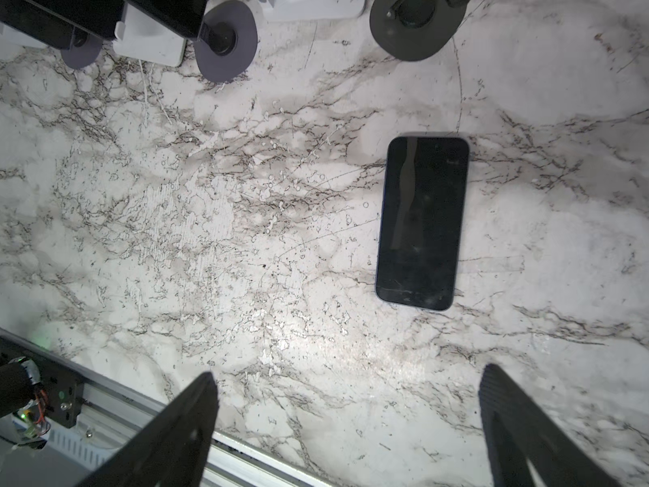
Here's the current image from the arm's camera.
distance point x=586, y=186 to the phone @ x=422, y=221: 13.1 centimeters
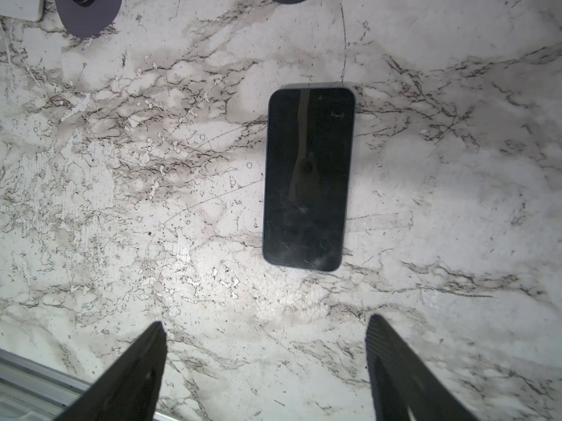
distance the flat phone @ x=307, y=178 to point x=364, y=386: 18.8 centimeters
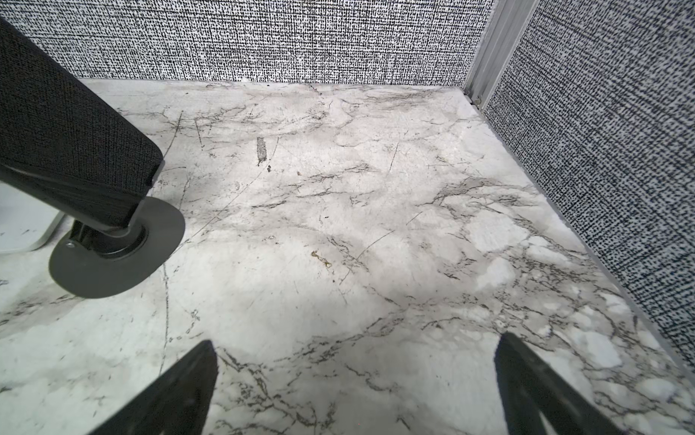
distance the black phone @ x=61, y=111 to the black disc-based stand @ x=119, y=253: 9.2 centimeters
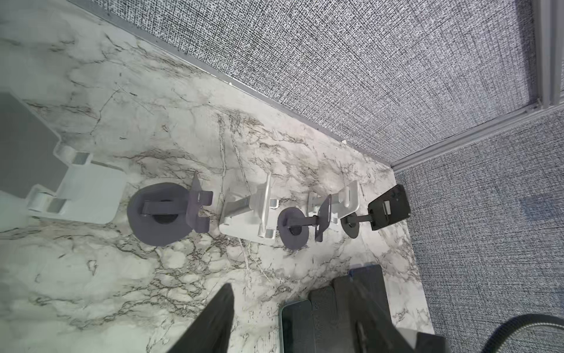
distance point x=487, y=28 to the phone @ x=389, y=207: 41.6 centimeters
